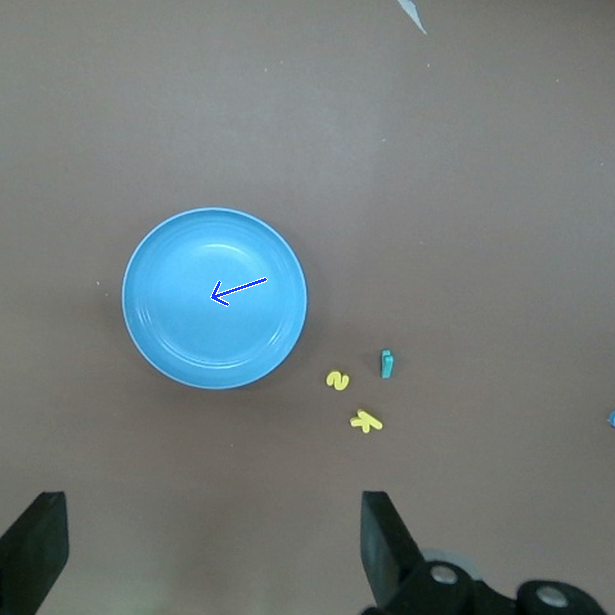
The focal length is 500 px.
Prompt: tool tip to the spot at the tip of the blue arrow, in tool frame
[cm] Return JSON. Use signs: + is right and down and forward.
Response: {"right_cm": -2.8, "down_cm": -4.6, "forward_cm": 39.7}

